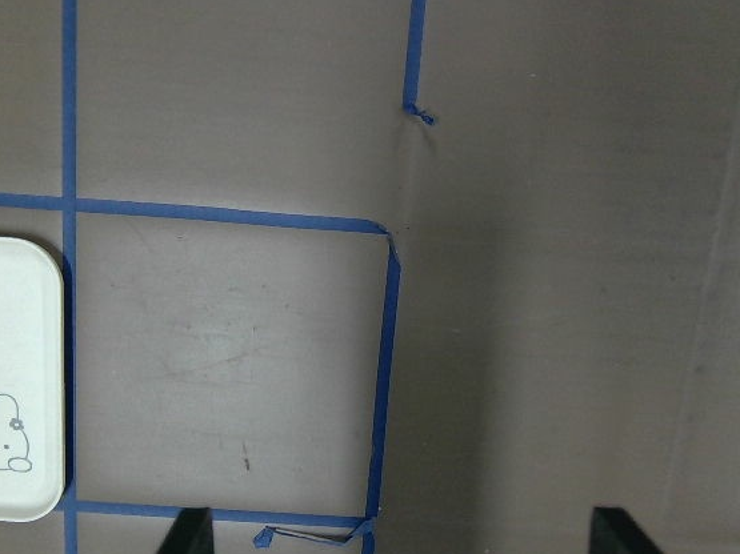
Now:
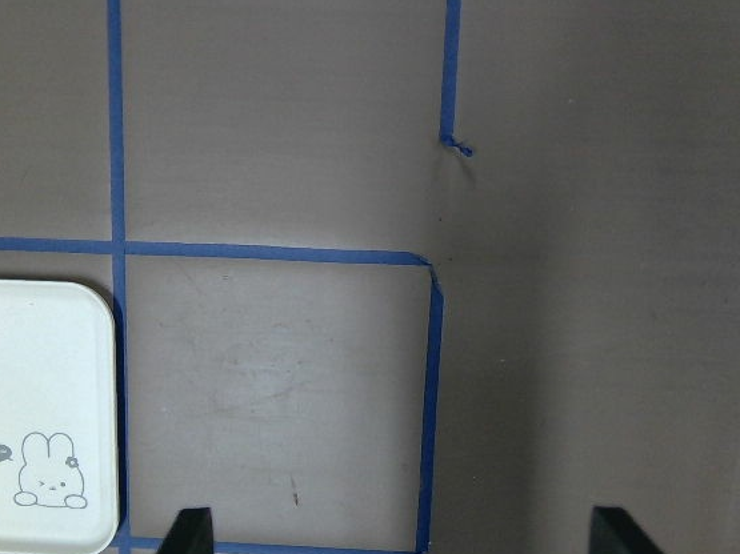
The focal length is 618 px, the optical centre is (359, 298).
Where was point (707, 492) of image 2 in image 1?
[647, 462]
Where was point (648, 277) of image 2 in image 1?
[600, 253]
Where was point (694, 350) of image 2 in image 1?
[640, 326]
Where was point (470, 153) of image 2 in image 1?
[431, 122]
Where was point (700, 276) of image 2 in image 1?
[650, 253]
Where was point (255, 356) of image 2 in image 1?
[209, 320]
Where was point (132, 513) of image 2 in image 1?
[79, 477]
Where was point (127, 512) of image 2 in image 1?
[73, 475]
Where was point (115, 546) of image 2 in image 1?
[60, 510]
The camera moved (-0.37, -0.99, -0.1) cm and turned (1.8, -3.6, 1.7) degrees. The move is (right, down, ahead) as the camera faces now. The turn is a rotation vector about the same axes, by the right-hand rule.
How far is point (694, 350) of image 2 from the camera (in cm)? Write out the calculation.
Match in image 1: (640, 326)
Lens distortion: small
With the camera's turn undone = (640, 326) rotated by (-1.8, 3.6, -1.7) degrees = (690, 337)
Shift in y = 337 - 350 = -13 px
Pixels from centre = 337 - 298 = 39 px
Depth = (focal length × move down - pixels from centre × move ahead) / shift = (618 × (-0.99) - 39 × (-0.1)) / (-13) = (-611.82 - (-3.9)) / (-13) = -607.92 / (-13) = 46.8 cm
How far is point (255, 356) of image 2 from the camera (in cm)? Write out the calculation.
Match in image 1: (209, 320)
Lens distortion: small
With the camera's turn undone = (209, 320) rotated by (-1.8, 3.6, -1.7) degrees = (250, 343)
Shift in y = 343 - 356 = -13 px
Pixels from centre = 343 - 298 = 45 px
Depth = (focal length × move down - pixels from centre × move ahead) / shift = (618 × (-0.99) - 45 × (-0.1)) / (-13) = (-611.82 - (-4.5)) / (-13) = -607.32 / (-13) = 46.7 cm
